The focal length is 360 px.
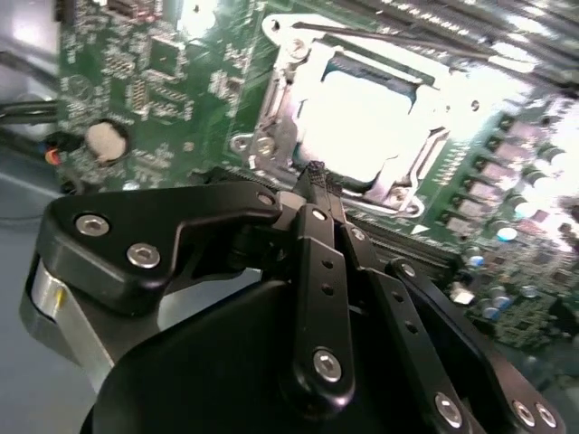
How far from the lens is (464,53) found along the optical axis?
147mm

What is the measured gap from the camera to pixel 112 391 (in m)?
0.052

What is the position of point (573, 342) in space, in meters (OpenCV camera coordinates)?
(0.145, 0.065, 0.181)

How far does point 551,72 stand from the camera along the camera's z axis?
14.6 cm

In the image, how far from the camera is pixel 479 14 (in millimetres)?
140

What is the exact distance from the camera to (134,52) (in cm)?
16.6

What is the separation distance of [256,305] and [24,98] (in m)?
0.205

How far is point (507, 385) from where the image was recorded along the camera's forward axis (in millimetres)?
82

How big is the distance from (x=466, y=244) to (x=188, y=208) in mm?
157

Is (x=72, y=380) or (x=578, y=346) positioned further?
(x=578, y=346)

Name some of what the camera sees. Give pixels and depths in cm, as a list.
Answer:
- silvery cpu cover (276, 108): 16.3 cm
- thin metal lever rod (398, 41): 14.8 cm

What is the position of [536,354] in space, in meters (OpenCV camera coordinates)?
(0.152, 0.085, 0.216)

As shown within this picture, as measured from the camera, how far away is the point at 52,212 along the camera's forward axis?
0.070m

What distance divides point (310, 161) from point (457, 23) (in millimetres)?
81

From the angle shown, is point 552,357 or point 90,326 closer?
point 90,326

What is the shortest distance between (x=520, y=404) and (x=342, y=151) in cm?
11.7

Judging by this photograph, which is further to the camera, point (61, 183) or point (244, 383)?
point (61, 183)

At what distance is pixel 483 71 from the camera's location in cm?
15.0
